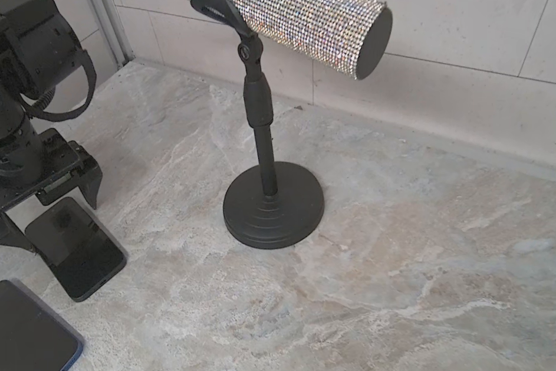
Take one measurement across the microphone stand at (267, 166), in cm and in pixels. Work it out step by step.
True size ≈ 20.9 cm
Endpoints: (244, 20), (280, 248)
Apparent size = √((280 - 244)² + (248 - 20)²) = 231 px
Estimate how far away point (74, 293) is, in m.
0.435
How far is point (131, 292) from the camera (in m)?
0.429
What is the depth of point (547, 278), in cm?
35.7
